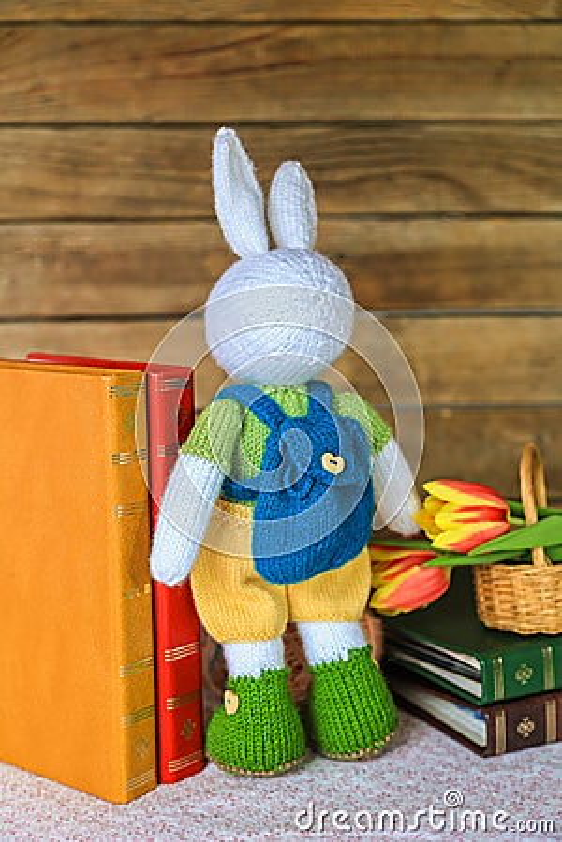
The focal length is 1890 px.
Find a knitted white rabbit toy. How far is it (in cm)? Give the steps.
Pixel: (287, 478)
Opposite edges: (231, 130), (293, 764)
Size in pixels = sqrt((293 - 231)**2 + (764 - 130)**2) = 637 px
Physical size ~ 39.9 cm
Distance = focal length * physical size / size in pixels = 1890 * 39.9 / 637 = 118.4 cm
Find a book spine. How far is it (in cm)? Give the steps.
Pixel: (130, 586)
Opposite edges: (122, 373), (137, 796)
Size in pixels = sqrt((137 - 122)**2 + (796 - 373)**2) = 423 px
Physical size ~ 25.8 cm
Distance = focal length * physical size / size in pixels = 1890 * 25.8 / 423 = 115.3 cm
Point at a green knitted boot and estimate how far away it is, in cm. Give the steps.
Pixel: (351, 708)
Opposite edges: (351, 650), (353, 758)
Size in pixels = sqrt((353 - 351)**2 + (758 - 650)**2) = 108 px
Physical size ~ 6.9 cm
Distance = focal length * physical size / size in pixels = 1890 * 6.9 / 108 = 120.8 cm
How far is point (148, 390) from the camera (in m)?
1.151
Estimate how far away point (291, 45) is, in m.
1.450
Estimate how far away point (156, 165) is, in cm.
145.5
